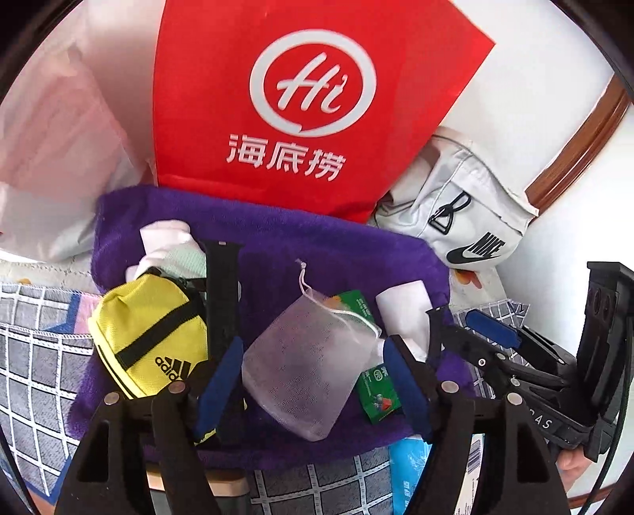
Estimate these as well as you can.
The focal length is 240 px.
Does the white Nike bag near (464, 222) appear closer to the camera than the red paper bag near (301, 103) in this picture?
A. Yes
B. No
B
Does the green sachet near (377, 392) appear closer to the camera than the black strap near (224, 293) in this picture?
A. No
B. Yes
A
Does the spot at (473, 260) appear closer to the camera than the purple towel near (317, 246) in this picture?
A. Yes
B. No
B
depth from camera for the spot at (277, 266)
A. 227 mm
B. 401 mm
A
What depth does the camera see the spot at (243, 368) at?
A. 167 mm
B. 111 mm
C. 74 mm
A
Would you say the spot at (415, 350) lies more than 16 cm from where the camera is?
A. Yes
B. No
A
